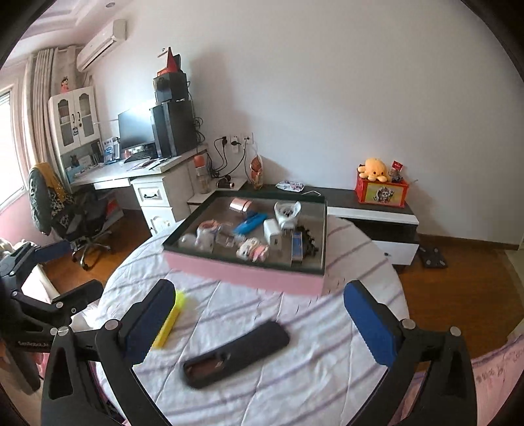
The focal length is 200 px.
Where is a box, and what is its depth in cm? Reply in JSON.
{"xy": [275, 274], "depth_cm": 28.6}
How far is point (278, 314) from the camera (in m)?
0.27
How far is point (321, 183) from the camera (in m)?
1.36
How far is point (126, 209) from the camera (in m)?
2.16
